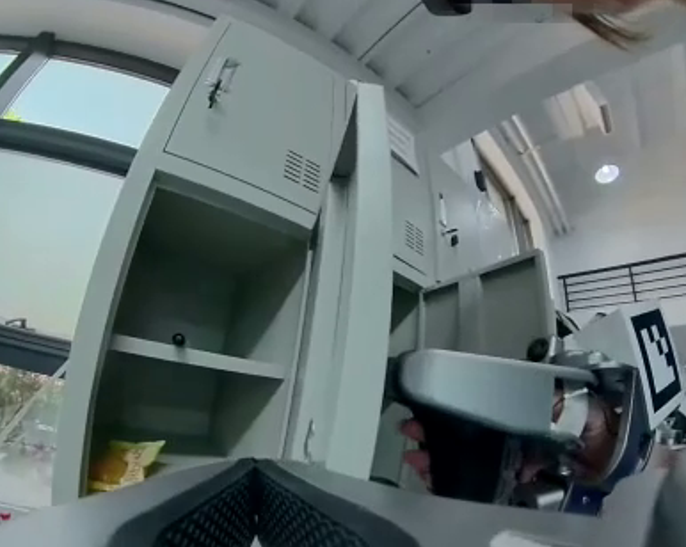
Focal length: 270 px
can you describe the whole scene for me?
a wrist or gripper camera is looking up at grey metal lockers next to a window, with some doors open and a yellow packet sitting in a lower compartment. on the right, a hand is by a dark and grey device, with a black and white square marker next to it. the room has a white ceiling with a round light and a black railing in the background.
distance from camera to the yellow bag at x=119, y=464, in m? Leave out the unit.
0.212
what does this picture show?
it shows grey metal lockers by a window, seen from a gripper's camera, with another device and a hand on the right.
Determine whether the spot at pixel x=313, y=176 is positioned farther from the camera than the spot at pixel x=258, y=208. (yes/no)
Yes
Estimate how far from the lens the spot at pixel x=100, y=285 is. Answer in m. Leave out the unit.
0.207
Please tell me whether the spot at pixel x=430, y=174 or the grey locker at x=203, y=361 is farther from the camera.
spot at pixel x=430, y=174
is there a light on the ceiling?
yes, there's a round light glowing up there.
